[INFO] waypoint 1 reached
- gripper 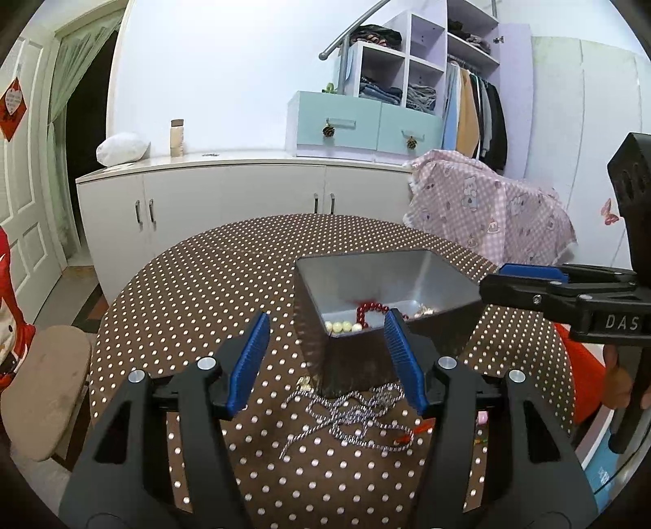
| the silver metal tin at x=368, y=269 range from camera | 22.8 cm |
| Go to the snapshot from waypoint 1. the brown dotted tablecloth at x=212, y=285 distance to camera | 26.1 cm |
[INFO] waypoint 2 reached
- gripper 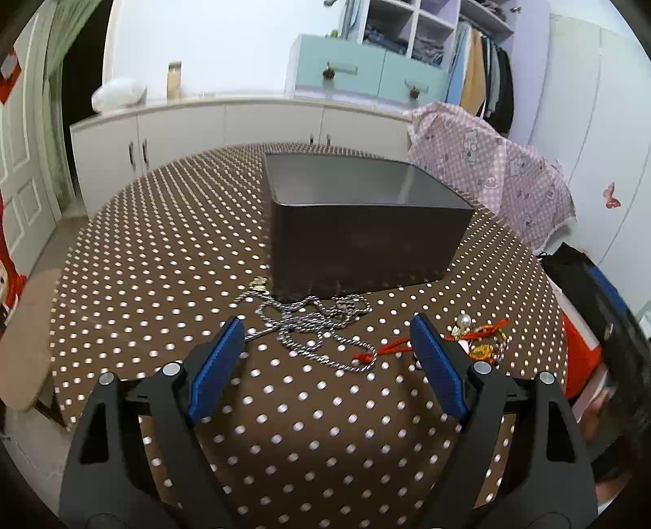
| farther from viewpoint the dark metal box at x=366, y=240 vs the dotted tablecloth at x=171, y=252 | the dotted tablecloth |
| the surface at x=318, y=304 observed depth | 15.4 cm |
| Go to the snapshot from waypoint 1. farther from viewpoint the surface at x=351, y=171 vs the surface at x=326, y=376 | the surface at x=351, y=171 |
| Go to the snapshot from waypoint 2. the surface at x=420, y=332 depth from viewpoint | 10.0 cm |
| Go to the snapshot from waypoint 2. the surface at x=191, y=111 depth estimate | 72.4 cm |
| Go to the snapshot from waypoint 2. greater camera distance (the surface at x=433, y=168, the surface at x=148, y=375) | the surface at x=433, y=168 |
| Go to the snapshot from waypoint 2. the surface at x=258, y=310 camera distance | 14.5 cm |
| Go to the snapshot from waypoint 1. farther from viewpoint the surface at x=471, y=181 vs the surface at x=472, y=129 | the surface at x=472, y=129 |
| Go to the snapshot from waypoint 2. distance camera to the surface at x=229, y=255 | 18.0 cm |
